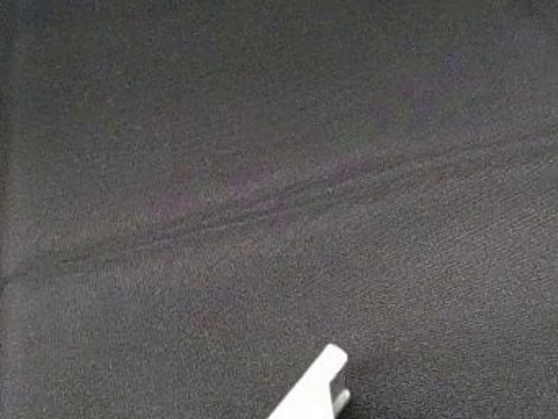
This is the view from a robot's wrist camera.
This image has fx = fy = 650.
[request] Need depth of the spot at (380,264) from the camera. Report lengths in millimetres.
[reply] 237
[request] In this image, which is closer: the spot at (475,59) or the spot at (450,211)?
[reply] spot at (450,211)
[request] Could you estimate how far the spot at (135,112) is from the camera in millimetres?
[reply] 291
[request] what is distance of the spot at (401,53) to the camera
Report lengths in millimetres.
[reply] 295
[request] what is distance of the spot at (365,105) to the camera
Report lengths in millimetres.
[reply] 280
